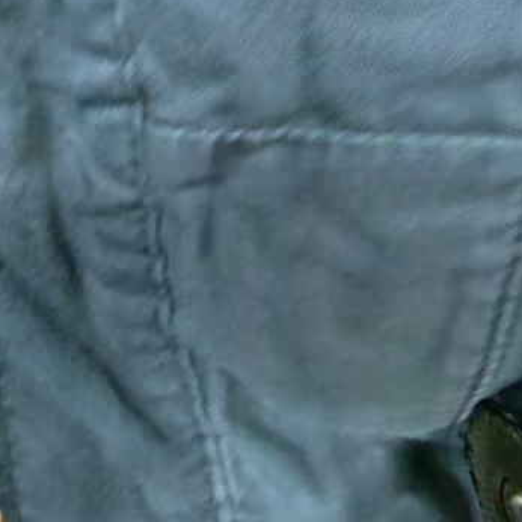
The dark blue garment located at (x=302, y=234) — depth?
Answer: 0.077 metres
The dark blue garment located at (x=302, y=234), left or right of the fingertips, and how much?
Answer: 0.010 metres to the right
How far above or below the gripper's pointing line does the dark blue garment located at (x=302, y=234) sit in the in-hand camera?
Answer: 0.041 metres up
